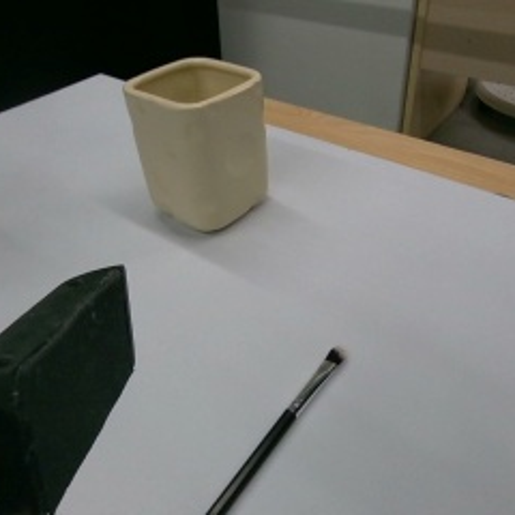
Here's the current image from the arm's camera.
Operator: Rejecting the object shown higher in the frame, which of the cream square cup or the thin paintbrush would be chosen?
Robot: The thin paintbrush
Operator: In a Cartesian frame with y pointing up over the image, would subtracting the y of the cream square cup from the y of the thin paintbrush give a positive or negative number?
Robot: Negative
